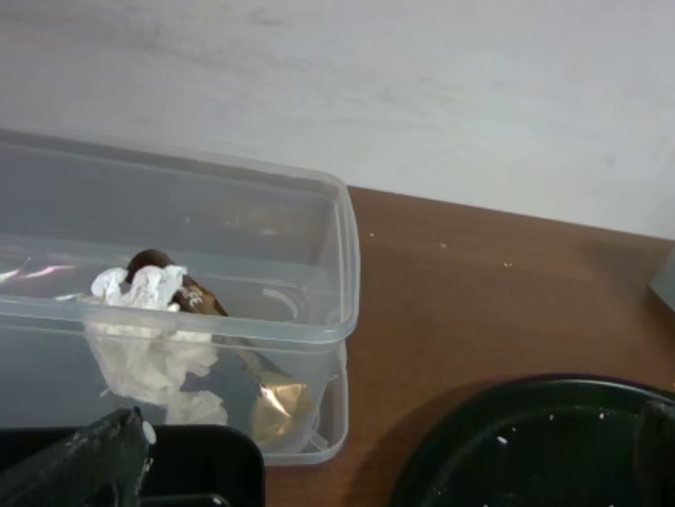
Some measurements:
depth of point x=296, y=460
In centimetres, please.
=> Roughly 27.6 cm from the viewpoint.
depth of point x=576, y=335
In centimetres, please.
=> Roughly 43.4 cm from the viewpoint.
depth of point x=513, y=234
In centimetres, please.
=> Roughly 59.6 cm from the viewpoint.
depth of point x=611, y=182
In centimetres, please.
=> Roughly 63.1 cm from the viewpoint.
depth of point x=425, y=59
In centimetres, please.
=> Roughly 54.8 cm from the viewpoint.
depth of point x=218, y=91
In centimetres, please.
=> Roughly 56.6 cm from the viewpoint.
